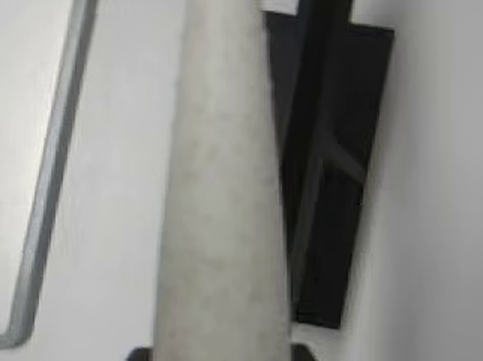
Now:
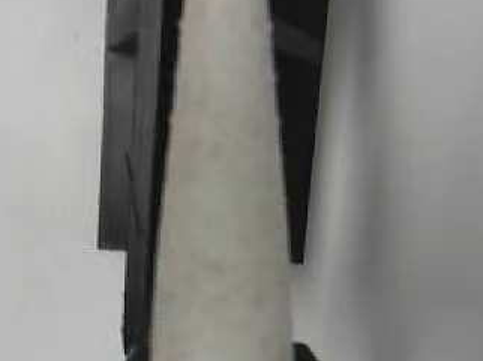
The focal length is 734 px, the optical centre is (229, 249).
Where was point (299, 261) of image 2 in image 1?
[334, 327]
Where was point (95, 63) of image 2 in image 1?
hidden
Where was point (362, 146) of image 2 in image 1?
[390, 246]
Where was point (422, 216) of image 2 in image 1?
[431, 302]
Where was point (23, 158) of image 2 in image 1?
[145, 232]
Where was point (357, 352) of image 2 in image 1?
out of view
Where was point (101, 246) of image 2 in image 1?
hidden
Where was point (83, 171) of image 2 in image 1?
hidden
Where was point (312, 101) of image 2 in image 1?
[356, 211]
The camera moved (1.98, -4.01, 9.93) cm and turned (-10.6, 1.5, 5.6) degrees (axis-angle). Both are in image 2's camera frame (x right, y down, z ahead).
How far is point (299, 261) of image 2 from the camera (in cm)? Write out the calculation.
In image 1: (334, 327)
Lens distortion: small
Without the rotation = (334, 327) rotated by (10.6, -1.5, -5.6) degrees = (315, 181)
Parallax in y = 181 − 261 = -80 px
Pixels from centre = 181 − 249 = -68 px
Depth = (focal length × move down − pixels from centre × move ahead) ÷ parallax = (734 × (-4.01) − (-68) × 9.93) ÷ (-80) = (-2943.34 − (-675.24)) ÷ (-80) = -2268.1 ÷ (-80) = 28.4 cm
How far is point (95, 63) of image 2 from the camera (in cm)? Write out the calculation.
In image 1: hidden, so can't triangulate
Depth by eye ≈ 27.0 cm
